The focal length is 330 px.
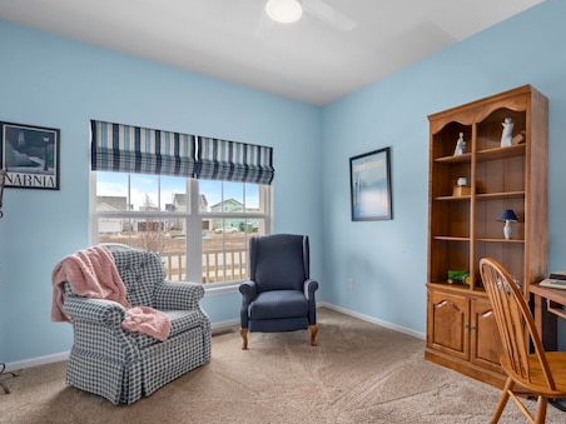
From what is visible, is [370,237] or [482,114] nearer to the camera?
[482,114]

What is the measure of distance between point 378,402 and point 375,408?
0.08 meters

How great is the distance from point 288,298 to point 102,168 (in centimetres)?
202

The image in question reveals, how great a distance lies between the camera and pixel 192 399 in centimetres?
216

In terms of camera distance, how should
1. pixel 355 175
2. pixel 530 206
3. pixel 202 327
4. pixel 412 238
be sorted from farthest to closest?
1. pixel 355 175
2. pixel 412 238
3. pixel 202 327
4. pixel 530 206

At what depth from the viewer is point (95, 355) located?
2.29 meters

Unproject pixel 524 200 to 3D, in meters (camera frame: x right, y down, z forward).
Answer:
(1.78, -0.08, 2.23)

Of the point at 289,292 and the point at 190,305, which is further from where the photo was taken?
the point at 289,292

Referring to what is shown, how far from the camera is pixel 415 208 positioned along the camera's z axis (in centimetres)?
313

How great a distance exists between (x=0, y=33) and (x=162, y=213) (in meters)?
1.79

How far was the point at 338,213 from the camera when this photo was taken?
413cm

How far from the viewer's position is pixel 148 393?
2.21 metres

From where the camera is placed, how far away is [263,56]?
10.3ft

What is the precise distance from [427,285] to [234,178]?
231 cm

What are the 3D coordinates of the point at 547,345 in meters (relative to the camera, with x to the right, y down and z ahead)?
(1.70, 0.86, 1.91)

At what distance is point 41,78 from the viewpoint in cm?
295

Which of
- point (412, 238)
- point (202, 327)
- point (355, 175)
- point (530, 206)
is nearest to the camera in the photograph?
point (530, 206)

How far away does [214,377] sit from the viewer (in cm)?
244

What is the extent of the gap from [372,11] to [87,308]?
2830 mm

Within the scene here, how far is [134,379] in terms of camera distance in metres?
2.15

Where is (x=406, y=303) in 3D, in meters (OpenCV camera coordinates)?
(1.26, 0.93, 3.18)

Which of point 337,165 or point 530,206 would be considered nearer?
point 530,206

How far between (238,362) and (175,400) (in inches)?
24.5
